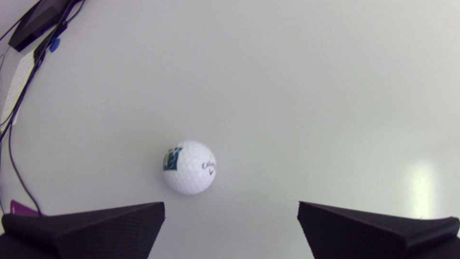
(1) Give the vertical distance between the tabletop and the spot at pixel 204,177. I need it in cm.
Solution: 3 cm.
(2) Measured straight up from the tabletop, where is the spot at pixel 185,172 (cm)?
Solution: 4 cm.
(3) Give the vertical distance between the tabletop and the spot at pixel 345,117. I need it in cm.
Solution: 0 cm.
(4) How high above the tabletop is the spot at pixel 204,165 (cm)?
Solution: 4 cm.
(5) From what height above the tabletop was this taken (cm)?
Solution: 19 cm.
